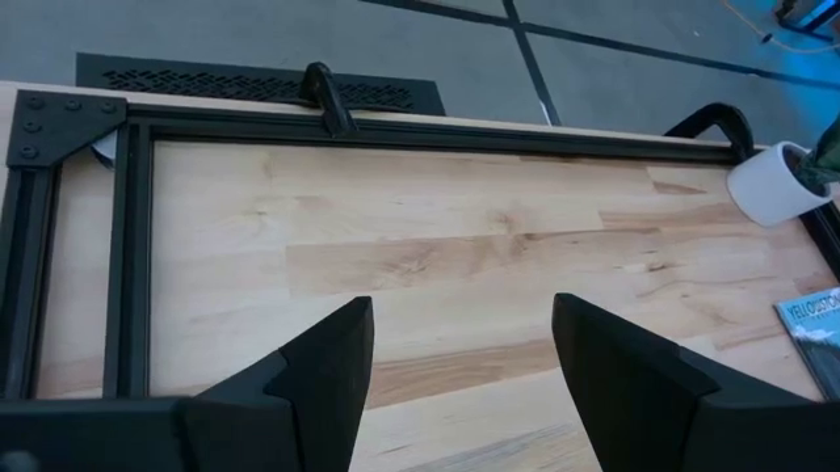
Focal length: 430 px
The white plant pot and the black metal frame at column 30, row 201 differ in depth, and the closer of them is the black metal frame.
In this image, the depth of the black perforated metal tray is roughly 61.9 cm.
